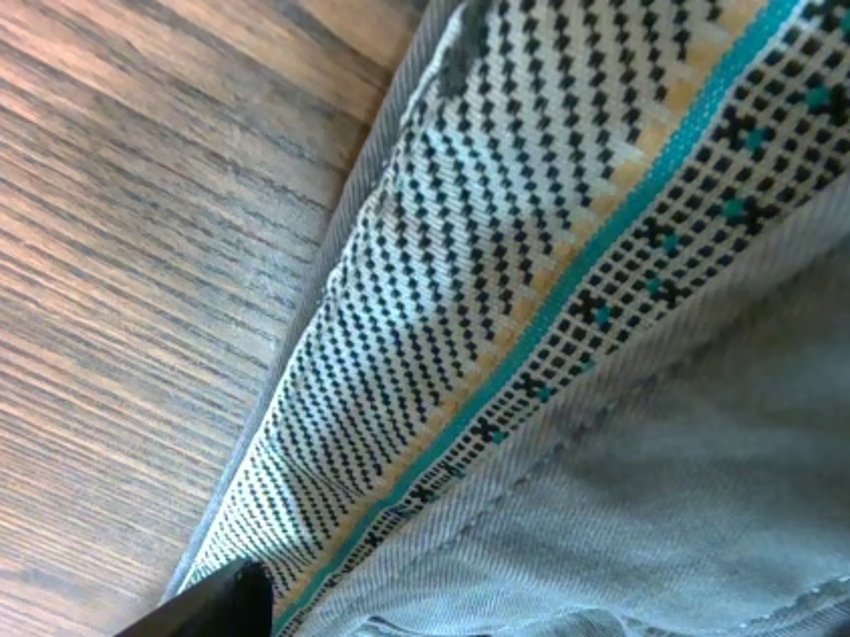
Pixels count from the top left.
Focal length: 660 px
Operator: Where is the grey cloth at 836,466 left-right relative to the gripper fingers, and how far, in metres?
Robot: right 0.037 metres
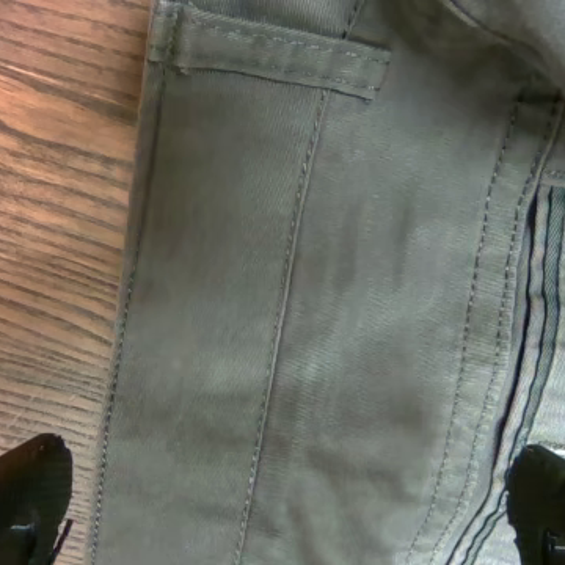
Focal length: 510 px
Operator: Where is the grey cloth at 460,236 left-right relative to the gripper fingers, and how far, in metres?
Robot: right 0.047 metres
